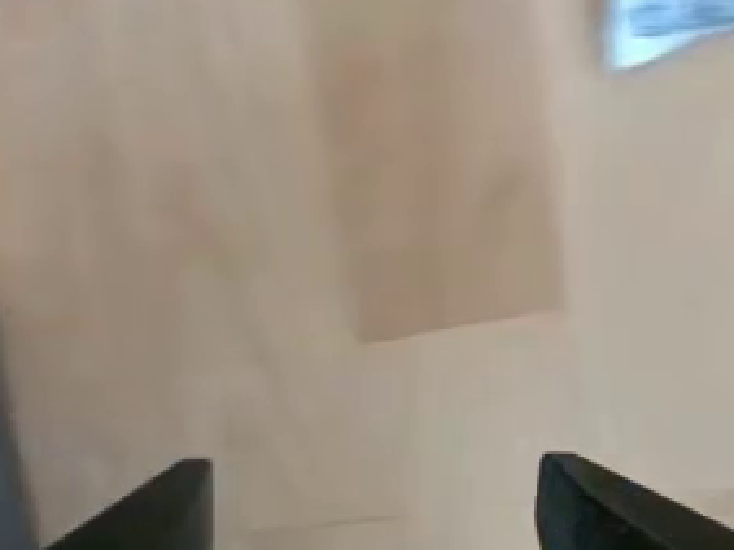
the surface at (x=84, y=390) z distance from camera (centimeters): 20.0
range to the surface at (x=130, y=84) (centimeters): 18.5
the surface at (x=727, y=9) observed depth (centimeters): 18.2
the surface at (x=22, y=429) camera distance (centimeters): 20.1
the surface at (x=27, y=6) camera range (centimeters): 18.1
